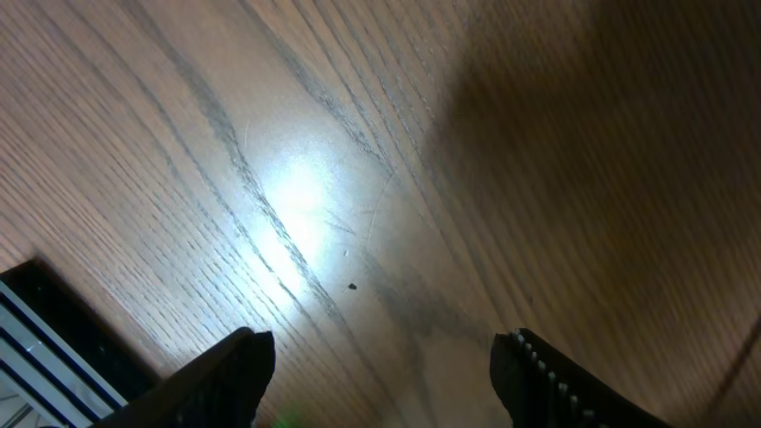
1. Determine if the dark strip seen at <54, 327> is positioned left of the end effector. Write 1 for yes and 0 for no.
1
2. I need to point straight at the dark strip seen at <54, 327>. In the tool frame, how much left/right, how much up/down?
19.2 cm left and 8.6 cm down
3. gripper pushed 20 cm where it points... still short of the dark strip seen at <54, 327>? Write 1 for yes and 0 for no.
0
